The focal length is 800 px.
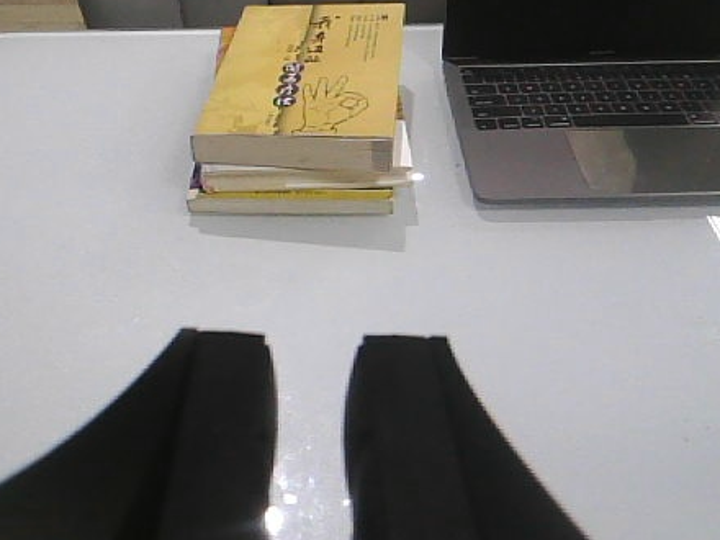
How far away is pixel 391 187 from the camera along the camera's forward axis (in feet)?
1.94

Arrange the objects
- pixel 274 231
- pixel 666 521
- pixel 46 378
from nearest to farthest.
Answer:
pixel 666 521
pixel 46 378
pixel 274 231

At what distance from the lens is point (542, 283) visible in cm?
54.7

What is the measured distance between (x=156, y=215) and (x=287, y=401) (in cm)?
20.0

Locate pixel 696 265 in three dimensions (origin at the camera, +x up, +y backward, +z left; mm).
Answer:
(4, -562, -227)

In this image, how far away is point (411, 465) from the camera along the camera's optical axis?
86 mm

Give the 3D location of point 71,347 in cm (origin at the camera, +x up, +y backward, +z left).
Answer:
(-4.8, -49.9, 18.0)

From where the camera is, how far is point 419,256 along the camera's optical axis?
1.855ft

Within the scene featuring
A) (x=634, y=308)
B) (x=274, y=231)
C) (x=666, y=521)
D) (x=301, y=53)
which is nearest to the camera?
(x=666, y=521)

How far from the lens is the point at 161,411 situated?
0.09 meters

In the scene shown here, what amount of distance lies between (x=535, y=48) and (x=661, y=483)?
0.44 metres

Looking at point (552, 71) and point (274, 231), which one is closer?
point (274, 231)

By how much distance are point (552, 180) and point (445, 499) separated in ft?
1.83

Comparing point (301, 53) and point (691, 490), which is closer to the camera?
point (691, 490)

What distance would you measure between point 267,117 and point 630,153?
0.29 metres

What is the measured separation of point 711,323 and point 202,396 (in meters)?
0.49

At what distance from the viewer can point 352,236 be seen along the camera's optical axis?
1.904 ft

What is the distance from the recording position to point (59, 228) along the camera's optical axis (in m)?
0.58

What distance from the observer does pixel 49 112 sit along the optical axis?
69.6 centimetres

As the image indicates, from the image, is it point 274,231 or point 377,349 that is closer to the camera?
point 377,349

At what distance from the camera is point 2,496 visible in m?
0.07

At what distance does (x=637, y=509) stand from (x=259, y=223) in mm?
309

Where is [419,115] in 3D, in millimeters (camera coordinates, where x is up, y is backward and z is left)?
(135, -698, -52)
